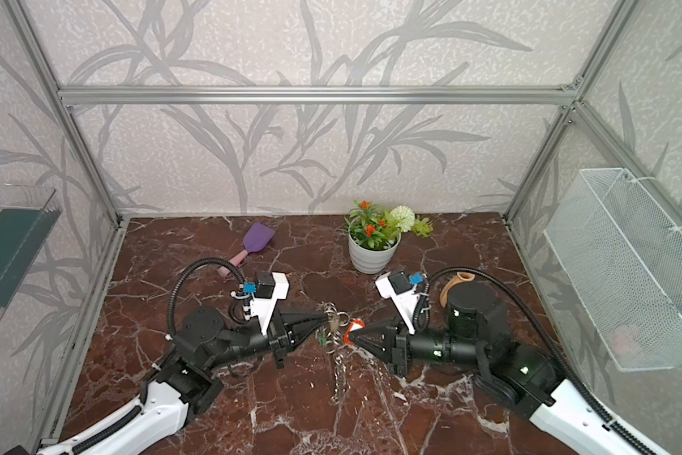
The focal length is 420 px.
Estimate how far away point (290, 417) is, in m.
0.862
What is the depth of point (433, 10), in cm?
84.8
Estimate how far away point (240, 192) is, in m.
1.208
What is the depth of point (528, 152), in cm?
111.1
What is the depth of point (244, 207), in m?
1.257
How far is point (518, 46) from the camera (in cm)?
89.7
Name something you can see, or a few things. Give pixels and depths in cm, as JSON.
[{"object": "white pot with flowers", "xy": [373, 236], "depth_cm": 99.3}, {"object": "white wire mesh basket", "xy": [667, 313], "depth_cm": 61.7}, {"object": "purple pink toy spatula", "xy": [257, 236], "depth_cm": 117.5}]
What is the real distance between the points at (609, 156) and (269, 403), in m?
0.882
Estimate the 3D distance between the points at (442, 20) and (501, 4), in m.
0.114
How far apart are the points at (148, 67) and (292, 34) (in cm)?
33.0
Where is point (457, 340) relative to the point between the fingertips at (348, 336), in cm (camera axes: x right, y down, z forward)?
13.9, -1.1, -8.9
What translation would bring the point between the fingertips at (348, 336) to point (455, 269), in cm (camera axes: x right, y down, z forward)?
15.0, -10.8, -5.3
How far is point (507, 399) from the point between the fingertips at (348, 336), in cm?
23.9
